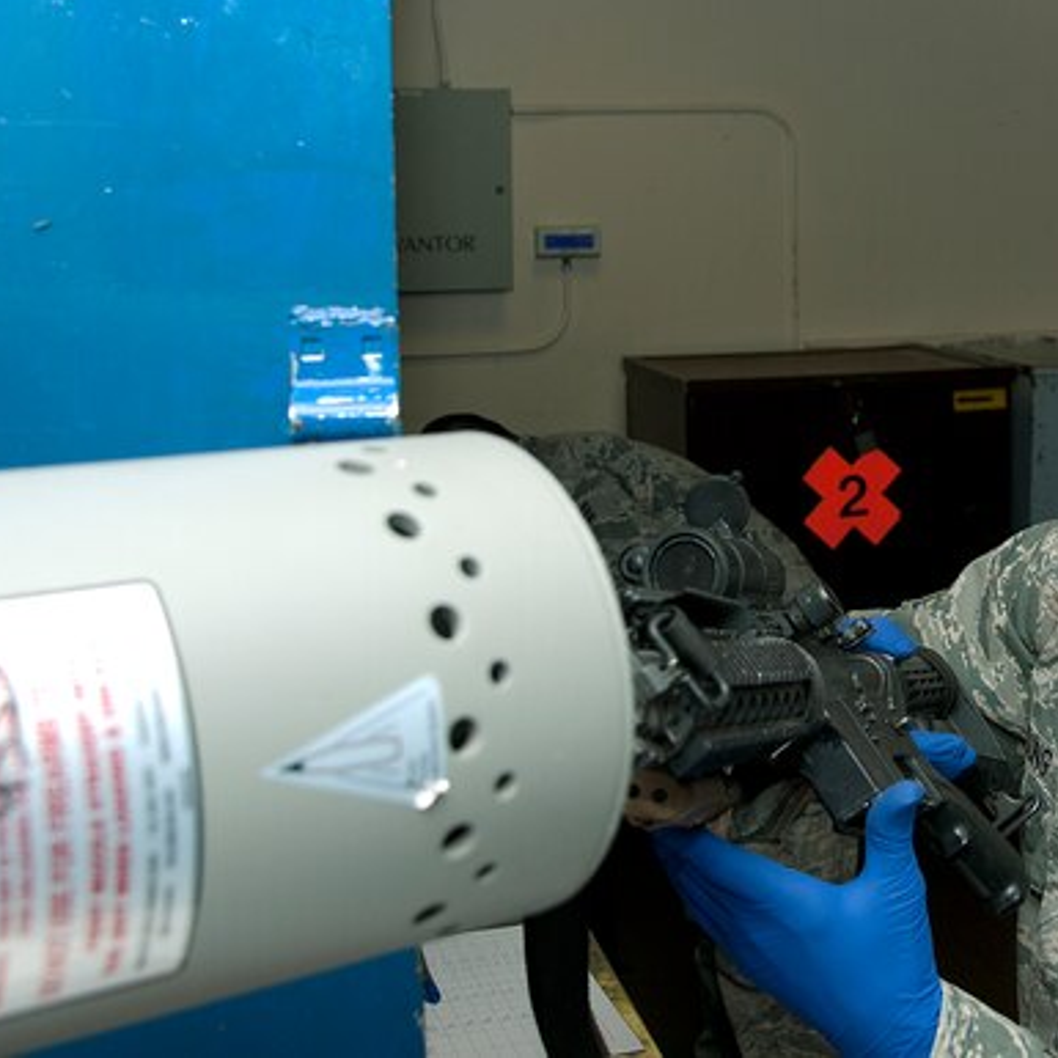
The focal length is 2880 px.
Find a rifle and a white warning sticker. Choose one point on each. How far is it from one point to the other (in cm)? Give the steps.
Rifle: at (801, 691), depth ≈ 193.8 cm
White warning sticker: at (377, 751), depth ≈ 160.9 cm
Gap in the image plane ≈ 24.2 cm
Depth gap = 193.8 − 160.9 = 32.9 cm
Straight-line distance = √(gap in the image plane² + depth gap²) = √(24.2² + 32.9²) = 40.8 cm
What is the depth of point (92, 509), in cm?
161.2
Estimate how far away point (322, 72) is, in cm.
185.1
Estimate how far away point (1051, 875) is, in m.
2.39
